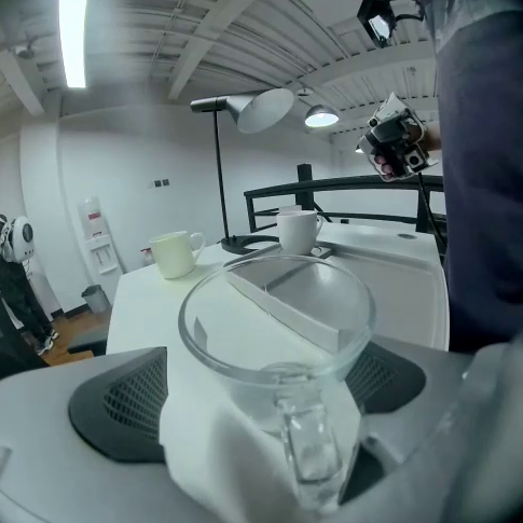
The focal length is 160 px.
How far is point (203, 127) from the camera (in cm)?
214.4
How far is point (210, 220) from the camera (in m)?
2.621
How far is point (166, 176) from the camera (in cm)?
207.3
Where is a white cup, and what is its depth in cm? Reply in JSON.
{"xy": [173, 251], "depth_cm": 31.0}
